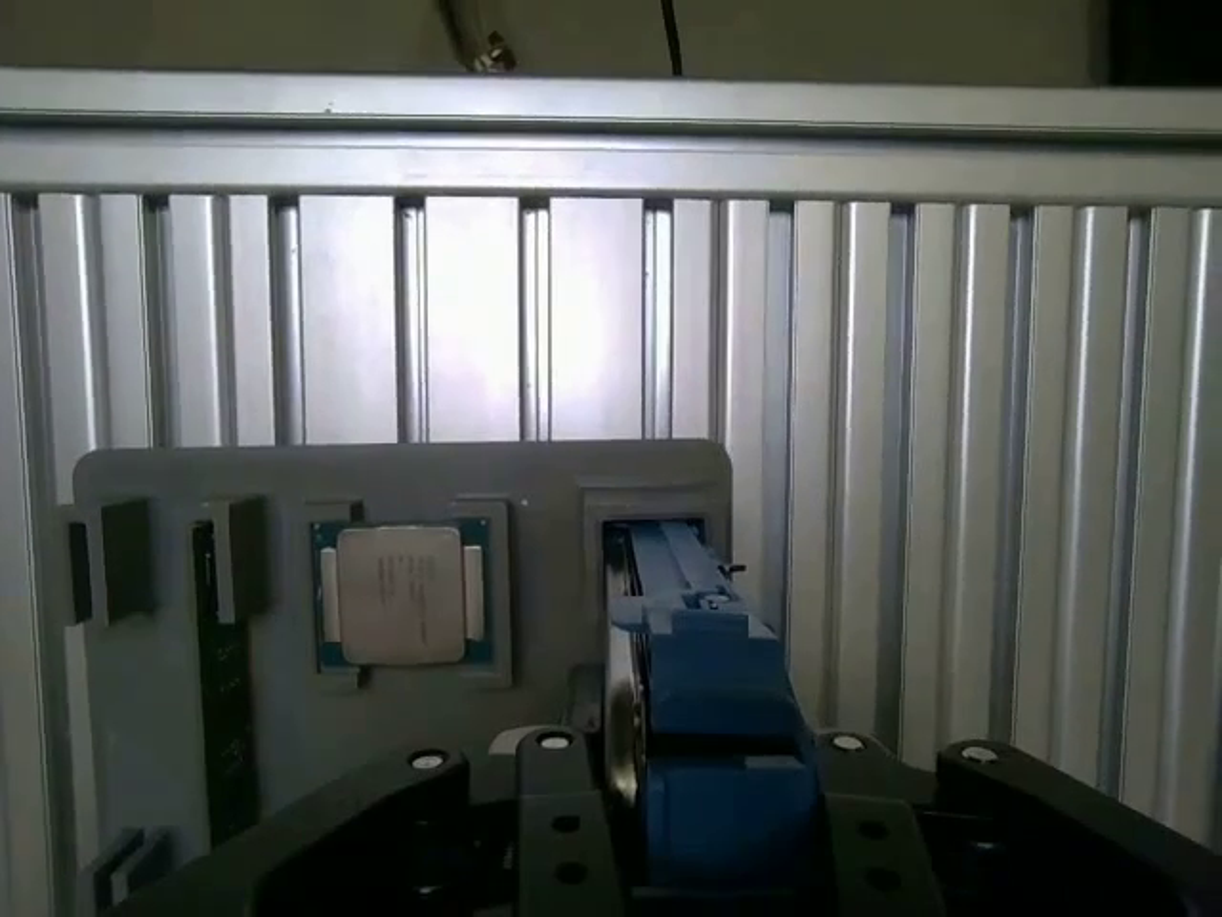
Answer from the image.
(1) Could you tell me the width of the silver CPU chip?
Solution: 1.4 in
